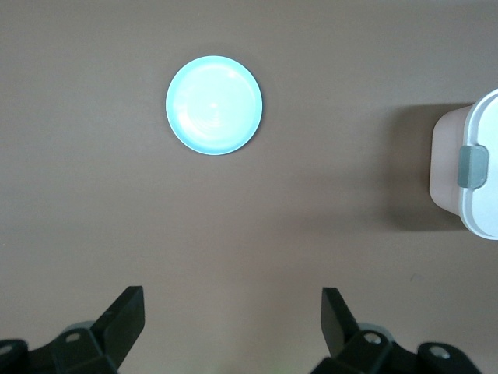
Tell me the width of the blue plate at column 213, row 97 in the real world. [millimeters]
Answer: About 185 mm.
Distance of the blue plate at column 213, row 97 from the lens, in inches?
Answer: It's 23.1 in away.
